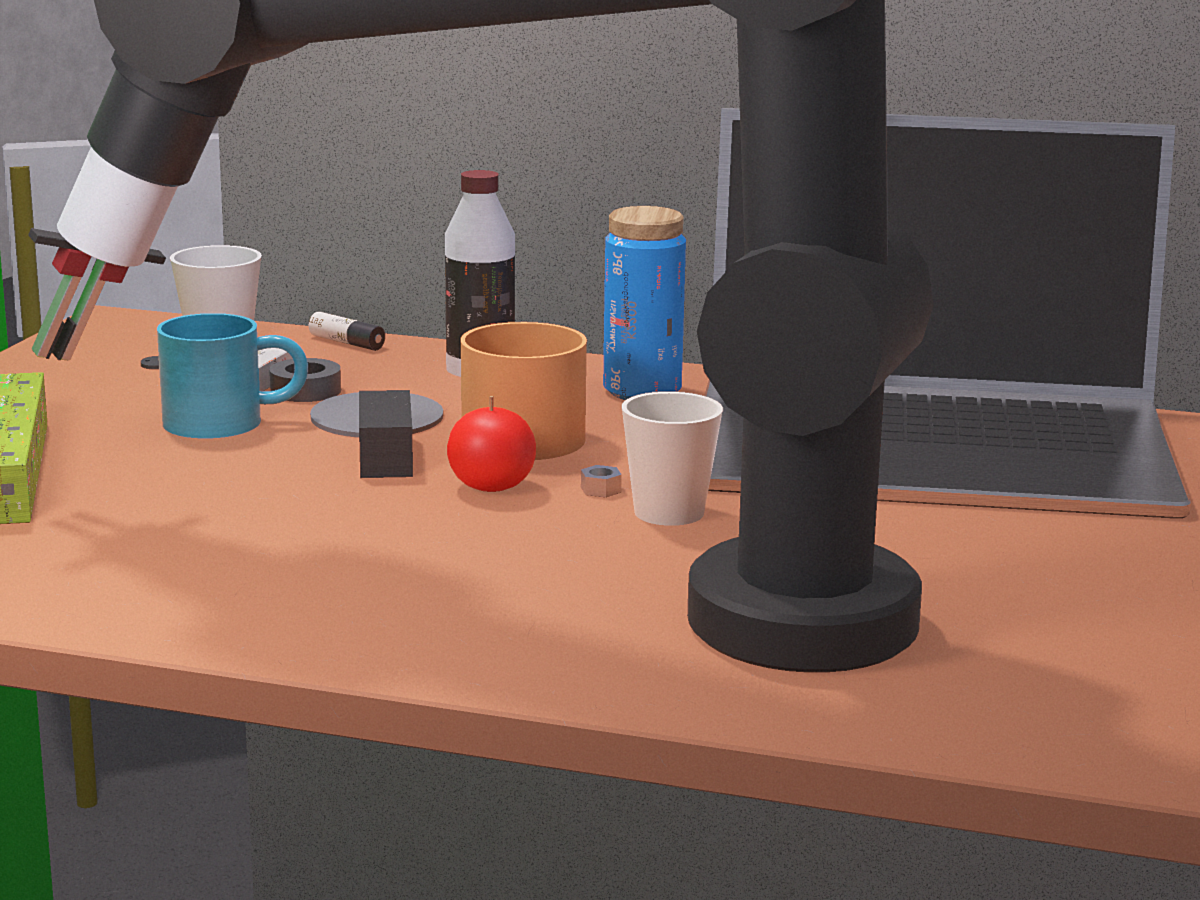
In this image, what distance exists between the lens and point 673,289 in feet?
5.357

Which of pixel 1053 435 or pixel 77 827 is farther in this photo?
pixel 77 827

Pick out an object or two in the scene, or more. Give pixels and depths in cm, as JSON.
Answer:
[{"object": "battery", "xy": [347, 331], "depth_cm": 178.2}, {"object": "bottle", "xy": [477, 263], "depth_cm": 167.9}]

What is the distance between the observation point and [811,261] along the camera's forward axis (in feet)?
3.708

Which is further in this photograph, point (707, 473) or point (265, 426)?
point (265, 426)

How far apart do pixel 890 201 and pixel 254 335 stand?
50.0 cm

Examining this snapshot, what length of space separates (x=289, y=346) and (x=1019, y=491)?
0.546 m

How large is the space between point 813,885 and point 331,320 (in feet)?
2.759

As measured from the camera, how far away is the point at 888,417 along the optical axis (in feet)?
5.225

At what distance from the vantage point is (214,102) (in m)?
1.329

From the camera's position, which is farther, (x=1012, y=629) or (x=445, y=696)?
(x=1012, y=629)

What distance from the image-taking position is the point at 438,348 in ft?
5.869

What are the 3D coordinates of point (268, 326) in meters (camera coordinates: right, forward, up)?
(-0.288, 1.844, 0.107)

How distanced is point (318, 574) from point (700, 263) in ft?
2.644

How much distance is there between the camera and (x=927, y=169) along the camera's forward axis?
1.640m

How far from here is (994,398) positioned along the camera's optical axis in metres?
1.640

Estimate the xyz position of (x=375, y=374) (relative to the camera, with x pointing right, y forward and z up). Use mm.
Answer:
(-182, 1718, 61)

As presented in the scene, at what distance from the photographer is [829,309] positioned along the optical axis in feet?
3.723
